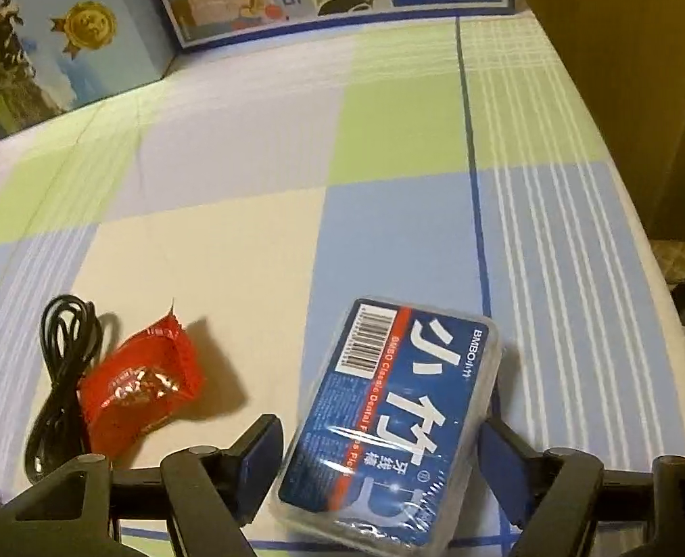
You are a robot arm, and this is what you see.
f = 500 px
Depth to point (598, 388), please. The depth is 17.3cm.
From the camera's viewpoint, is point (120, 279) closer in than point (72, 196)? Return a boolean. true
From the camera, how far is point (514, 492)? Roughly 9.6cm.
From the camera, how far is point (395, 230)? It's 23.7cm away.
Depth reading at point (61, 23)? Roughly 32.2cm.
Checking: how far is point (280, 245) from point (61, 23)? Straight line: 28.6cm.
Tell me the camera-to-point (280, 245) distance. I'd estimate 24.6cm.
